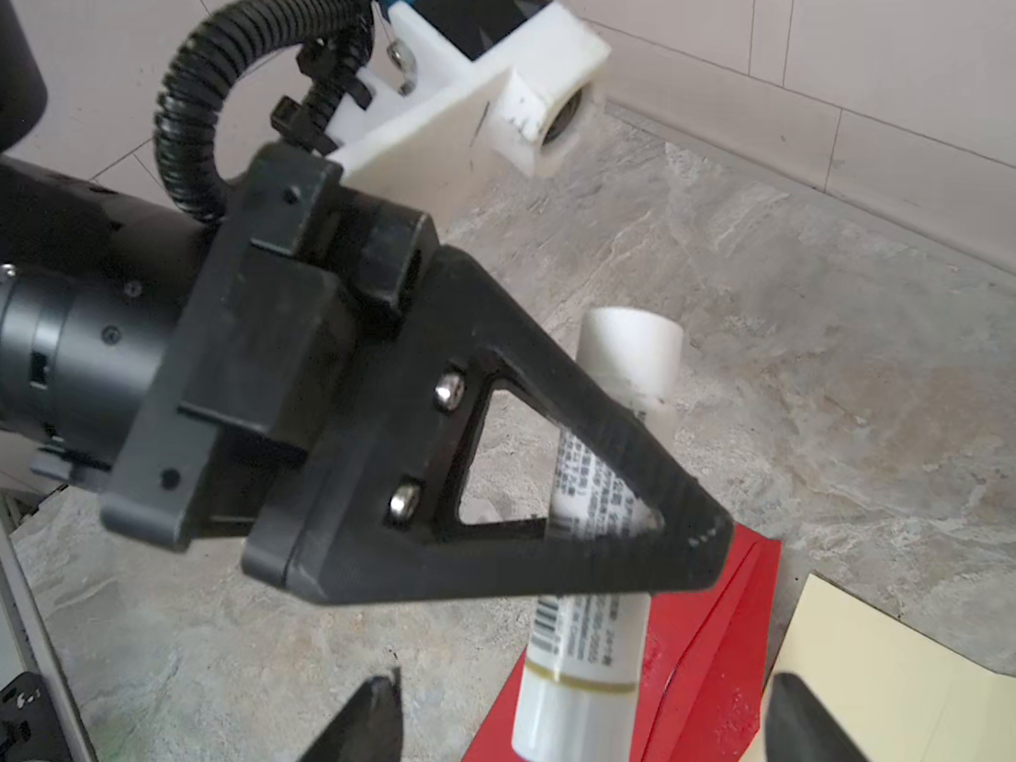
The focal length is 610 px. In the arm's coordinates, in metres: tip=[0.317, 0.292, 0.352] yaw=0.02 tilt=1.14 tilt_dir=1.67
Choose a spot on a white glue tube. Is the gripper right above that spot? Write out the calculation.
White glue tube: pixel (583, 650)
Spot straight below the gripper: (593, 748)
Error right in the image ≈ -0.001 m
Error up in the image ≈ 0.015 m
Image right, in the arm's axes = (cos(yaw), sin(yaw)) = (cos(0.02), sin(0.02)) = (1.000, 0.020)
Image up, in the arm's axes = (-sin(yaw), cos(yaw)) = (-0.020, 1.000)
Move = error right × image right + error up × image up = -0.001 × (1.000, 0.020) + 0.015 × (-0.020, 1.000) = (-0.001, 0.015) m
Target = tip + move = (0.317, 0.292) + (-0.001, 0.015) = (0.316, 0.307) m
Length of the move = √((-0.001)² + 0.015²) = 0.015 m
Lined up (within 0.02 m)? 0.015 < 0.02, so yes
